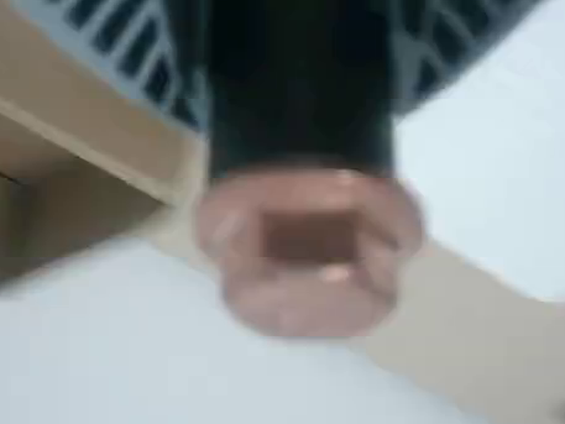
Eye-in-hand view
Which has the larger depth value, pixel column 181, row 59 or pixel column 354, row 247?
Between pixel column 181, row 59 and pixel column 354, row 247, the object deeper in the scene is pixel column 181, row 59.
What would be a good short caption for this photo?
Blurry close-up of a copper-coloured tip on a dark cylinder
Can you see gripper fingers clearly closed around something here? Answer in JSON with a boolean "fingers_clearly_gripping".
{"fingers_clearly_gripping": false}
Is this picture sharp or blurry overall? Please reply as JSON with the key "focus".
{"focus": "blurry"}
